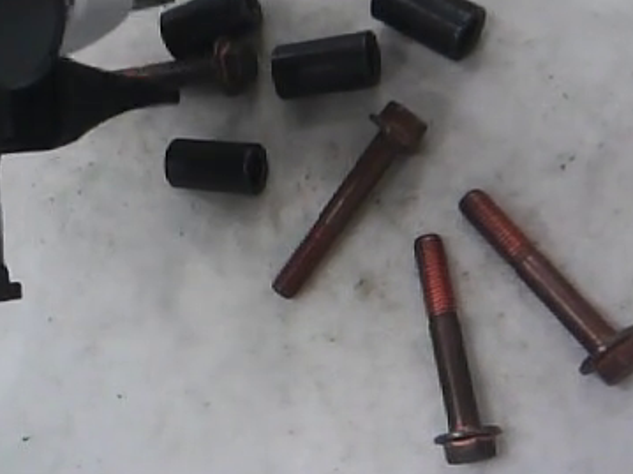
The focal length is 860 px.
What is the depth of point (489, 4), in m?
0.28
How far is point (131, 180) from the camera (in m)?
0.33
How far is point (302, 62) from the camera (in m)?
0.29
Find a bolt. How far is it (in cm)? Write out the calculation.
Pixel: (402, 131)
Opposite edges: (278, 273), (410, 112)
Size in the image = √((410 − 278)² + (273 − 112)²) = 208 px
True size ≈ 6.9 cm
Depth = focal length × true size / size in the image = 860 × 6.9 / 208 = 28.5 cm
